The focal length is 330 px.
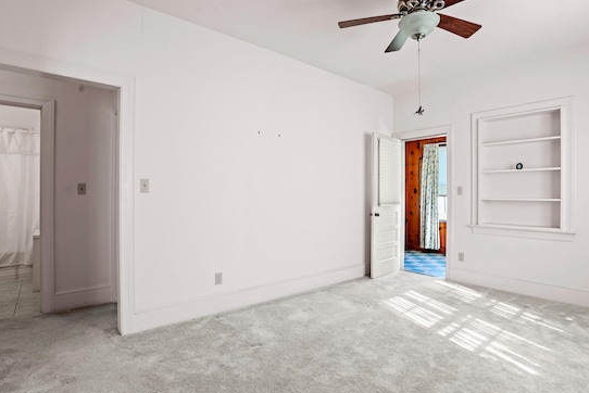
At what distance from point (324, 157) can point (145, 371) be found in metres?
2.93

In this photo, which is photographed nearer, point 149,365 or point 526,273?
point 149,365

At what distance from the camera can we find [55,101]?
3.33 m

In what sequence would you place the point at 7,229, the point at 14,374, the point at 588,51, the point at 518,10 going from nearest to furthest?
the point at 14,374
the point at 518,10
the point at 588,51
the point at 7,229

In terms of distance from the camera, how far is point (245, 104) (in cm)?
347

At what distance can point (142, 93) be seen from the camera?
2.87 meters

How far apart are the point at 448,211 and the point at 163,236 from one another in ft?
11.7

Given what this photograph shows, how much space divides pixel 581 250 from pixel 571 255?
0.38 feet

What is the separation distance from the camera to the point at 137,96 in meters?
2.84

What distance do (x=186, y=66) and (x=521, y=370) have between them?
11.6 ft

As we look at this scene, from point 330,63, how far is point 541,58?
2.37 meters

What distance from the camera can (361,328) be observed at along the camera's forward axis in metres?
2.85

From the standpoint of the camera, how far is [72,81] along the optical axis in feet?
8.67

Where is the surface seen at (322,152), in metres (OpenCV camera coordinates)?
(0.36, -0.56, 4.20)

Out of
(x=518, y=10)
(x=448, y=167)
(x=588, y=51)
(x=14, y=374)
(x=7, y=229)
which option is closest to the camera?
(x=14, y=374)

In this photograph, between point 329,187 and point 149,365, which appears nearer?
point 149,365

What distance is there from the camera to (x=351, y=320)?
9.94 feet

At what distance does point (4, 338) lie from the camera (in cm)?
269

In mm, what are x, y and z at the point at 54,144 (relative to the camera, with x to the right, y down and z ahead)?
(-2313, -500, 3330)

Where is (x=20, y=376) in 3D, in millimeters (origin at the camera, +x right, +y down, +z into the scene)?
(-1700, 1118, 2150)

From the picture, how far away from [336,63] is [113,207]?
3.00 meters

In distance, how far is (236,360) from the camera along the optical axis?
231 centimetres

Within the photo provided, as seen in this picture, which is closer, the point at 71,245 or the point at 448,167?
the point at 71,245
